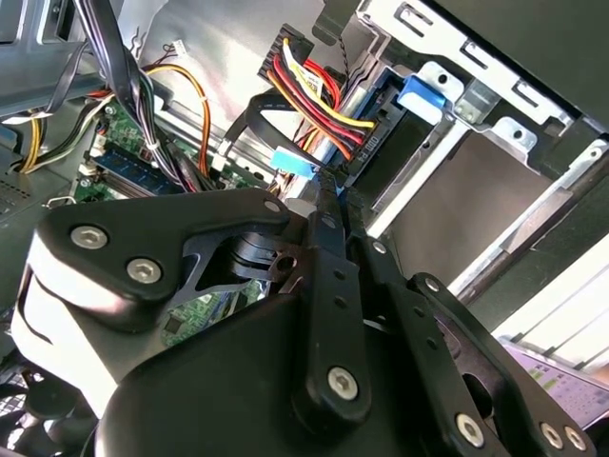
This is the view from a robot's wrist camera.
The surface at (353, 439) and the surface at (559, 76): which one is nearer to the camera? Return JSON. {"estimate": "surface at (353, 439)"}
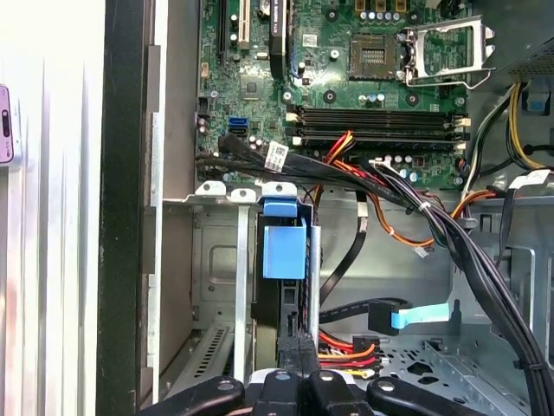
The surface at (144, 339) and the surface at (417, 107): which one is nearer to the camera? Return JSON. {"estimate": "surface at (144, 339)"}
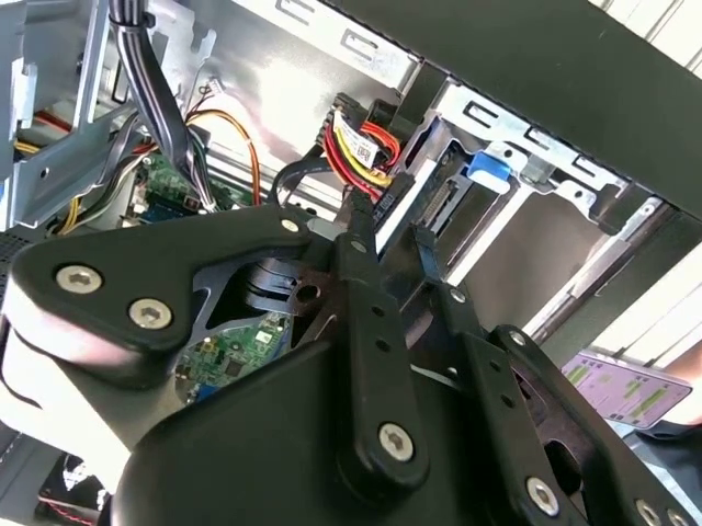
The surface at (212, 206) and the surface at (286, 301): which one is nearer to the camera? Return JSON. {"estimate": "surface at (286, 301)"}
